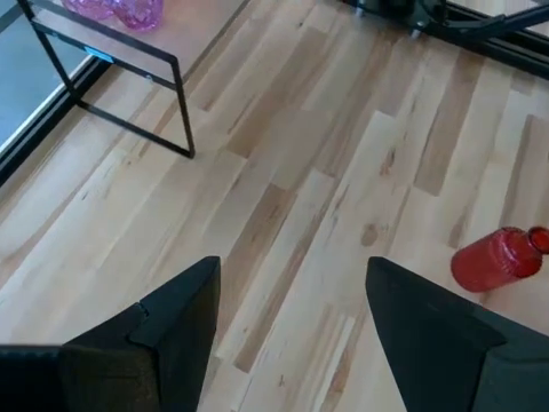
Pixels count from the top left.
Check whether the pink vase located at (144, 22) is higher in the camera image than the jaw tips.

Yes.

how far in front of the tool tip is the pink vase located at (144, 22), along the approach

Estimated 36.3 centimeters.

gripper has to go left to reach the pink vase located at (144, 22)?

yes

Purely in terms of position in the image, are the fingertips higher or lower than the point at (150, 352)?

In the image, the fingertips appear higher than the point at (150, 352).

